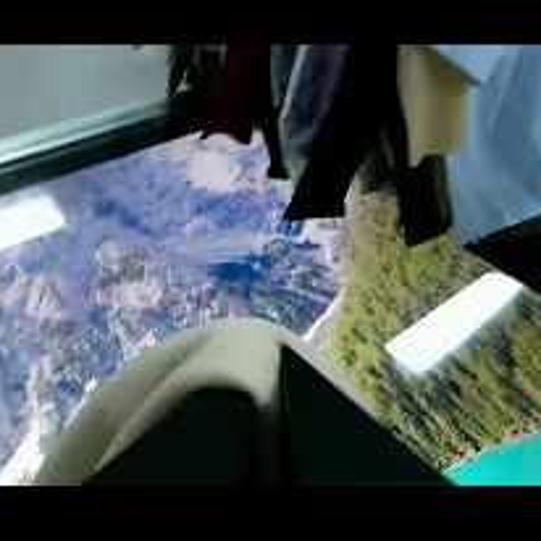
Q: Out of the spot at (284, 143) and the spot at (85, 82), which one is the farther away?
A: the spot at (85, 82)
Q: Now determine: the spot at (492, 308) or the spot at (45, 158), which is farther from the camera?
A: the spot at (45, 158)
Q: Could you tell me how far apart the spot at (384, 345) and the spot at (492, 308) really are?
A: 0.174 metres
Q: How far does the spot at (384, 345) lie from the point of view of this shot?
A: 0.789 metres
